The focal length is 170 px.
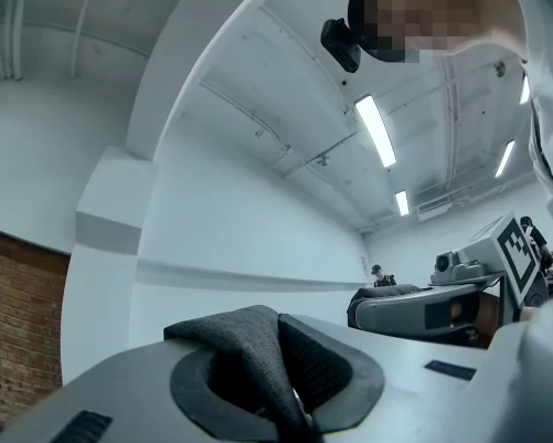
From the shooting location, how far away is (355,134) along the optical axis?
2.047 meters

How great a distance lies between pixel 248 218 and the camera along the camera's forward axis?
1.858 metres

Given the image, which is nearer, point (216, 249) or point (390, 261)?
point (216, 249)

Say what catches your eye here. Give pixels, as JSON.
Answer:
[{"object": "dark grey fabric strap", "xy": [261, 358]}]

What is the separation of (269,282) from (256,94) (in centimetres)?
229.2

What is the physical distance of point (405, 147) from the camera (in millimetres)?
2530

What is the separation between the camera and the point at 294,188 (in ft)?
9.691

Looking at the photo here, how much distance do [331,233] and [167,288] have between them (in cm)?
310.3

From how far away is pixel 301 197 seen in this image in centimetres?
304.6

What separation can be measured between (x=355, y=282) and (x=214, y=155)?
12.487ft

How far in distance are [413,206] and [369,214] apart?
49.96 inches

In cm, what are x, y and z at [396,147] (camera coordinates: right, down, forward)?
(215.3, -135.9, 254.6)

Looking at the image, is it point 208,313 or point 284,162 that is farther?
point 284,162

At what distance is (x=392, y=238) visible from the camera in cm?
471.8

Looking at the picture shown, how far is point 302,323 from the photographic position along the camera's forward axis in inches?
3.62

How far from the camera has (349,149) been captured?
2631 mm

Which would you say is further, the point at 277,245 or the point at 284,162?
the point at 284,162

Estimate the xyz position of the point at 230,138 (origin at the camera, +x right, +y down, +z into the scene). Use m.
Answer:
(-0.621, -1.137, 2.126)
